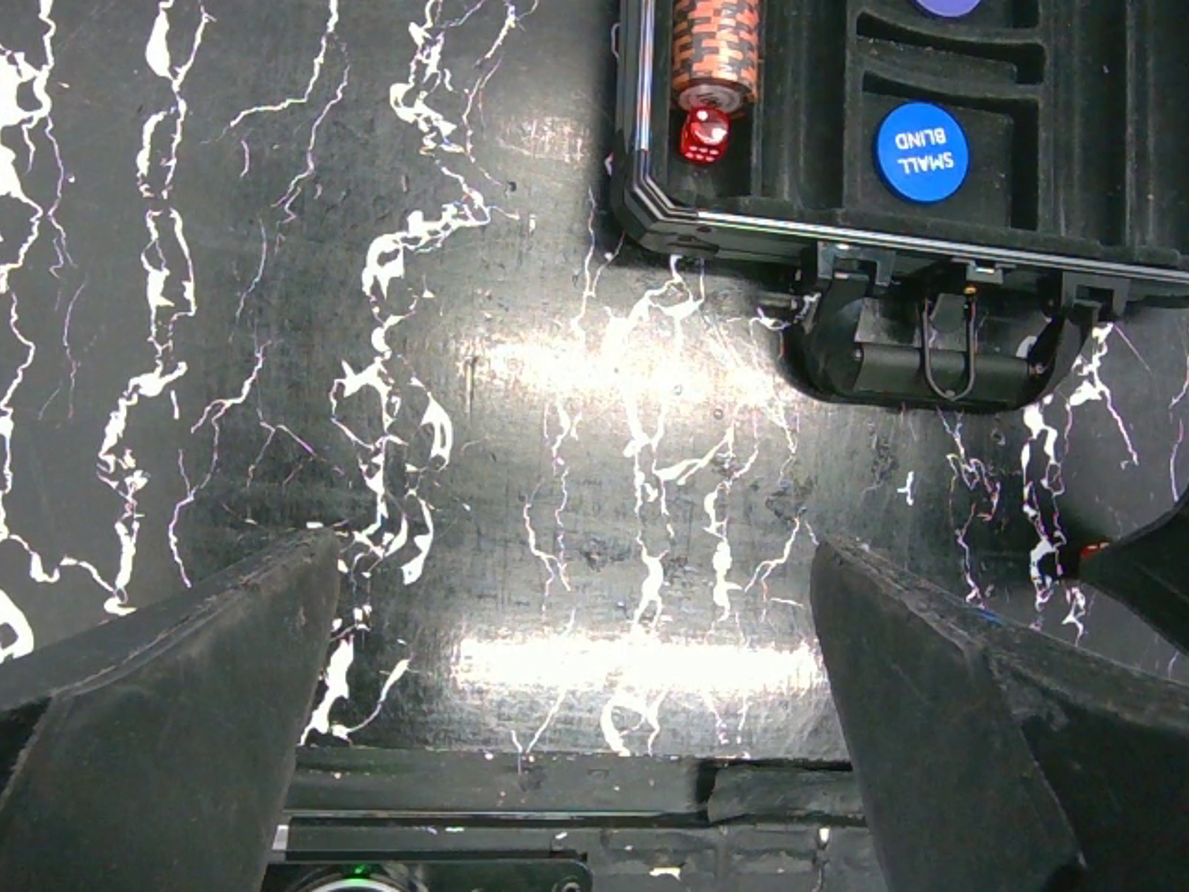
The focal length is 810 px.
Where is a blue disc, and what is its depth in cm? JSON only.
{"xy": [924, 149], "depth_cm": 38.4}
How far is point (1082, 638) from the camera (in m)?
0.406
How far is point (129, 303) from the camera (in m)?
0.323
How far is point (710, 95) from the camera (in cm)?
34.1
